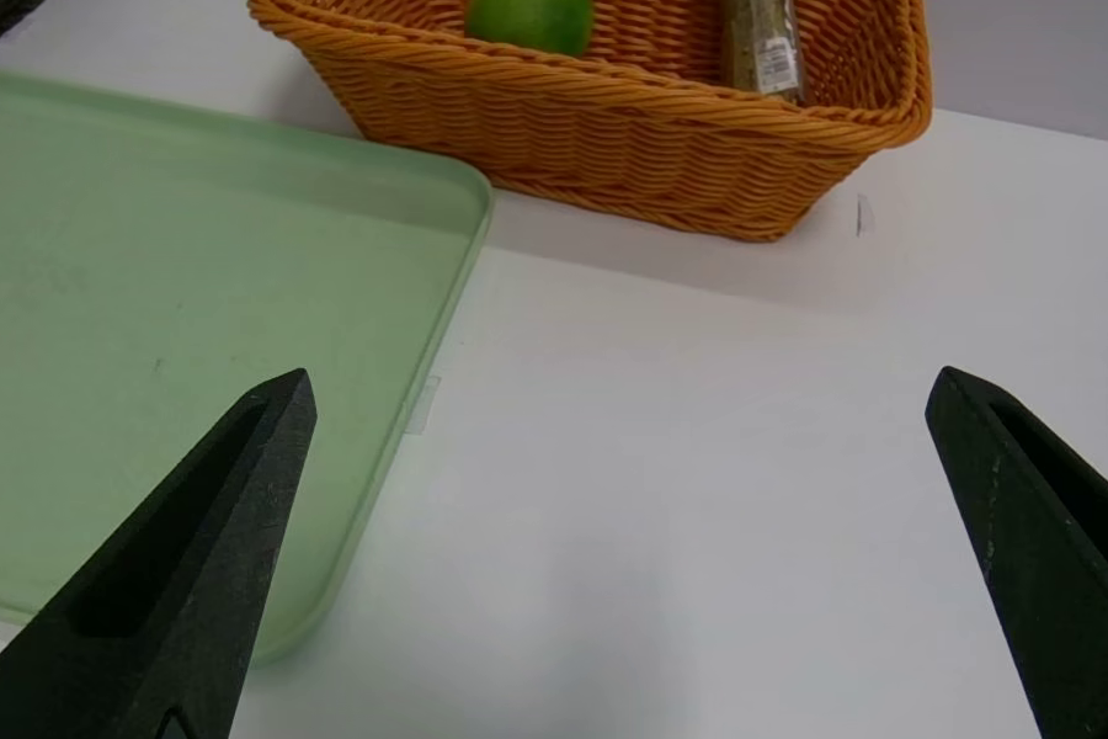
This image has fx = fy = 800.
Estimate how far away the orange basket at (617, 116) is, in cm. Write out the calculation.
True size ≈ 26.1 cm
Opposite edges: (347, 110), (930, 110)
Size in pixels = 930 − 347 = 583 px
Distance from the camera = focal length × true size ÷ size in pixels = 800 × 26.1 ÷ 583 = 35.8 cm
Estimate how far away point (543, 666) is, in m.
0.26
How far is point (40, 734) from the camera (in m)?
0.07
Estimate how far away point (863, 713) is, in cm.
25.8
